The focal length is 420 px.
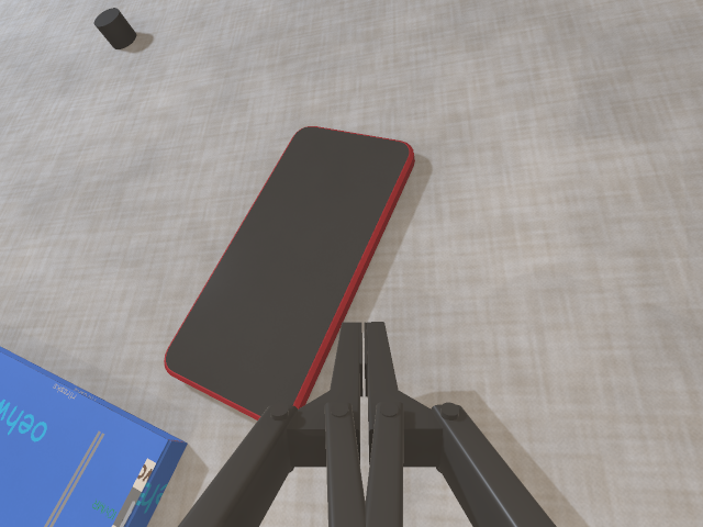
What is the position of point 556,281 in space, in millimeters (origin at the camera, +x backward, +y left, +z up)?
(-162, -79, -7)

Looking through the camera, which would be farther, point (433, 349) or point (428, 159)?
point (428, 159)

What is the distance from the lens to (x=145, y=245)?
0.732ft

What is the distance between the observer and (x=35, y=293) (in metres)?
0.227

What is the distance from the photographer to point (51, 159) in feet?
0.913

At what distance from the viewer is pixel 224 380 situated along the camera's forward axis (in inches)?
6.63

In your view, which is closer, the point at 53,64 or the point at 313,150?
the point at 313,150

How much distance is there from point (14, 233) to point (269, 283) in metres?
0.183

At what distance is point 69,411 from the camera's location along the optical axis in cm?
17.5

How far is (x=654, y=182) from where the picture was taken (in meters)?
0.171

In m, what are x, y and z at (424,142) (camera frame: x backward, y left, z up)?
(-0.209, -0.036, 0.060)

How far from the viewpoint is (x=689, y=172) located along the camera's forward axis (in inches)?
6.65

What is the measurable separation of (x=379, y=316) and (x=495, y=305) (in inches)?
1.82

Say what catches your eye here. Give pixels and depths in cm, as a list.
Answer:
- cap [115, 29]: 30.7 cm
- phone [291, 271]: 18.4 cm

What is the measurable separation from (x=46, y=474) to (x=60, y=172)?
18.8 cm

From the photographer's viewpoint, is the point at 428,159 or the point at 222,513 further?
the point at 428,159

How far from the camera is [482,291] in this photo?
168mm

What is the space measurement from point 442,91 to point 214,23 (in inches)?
7.41
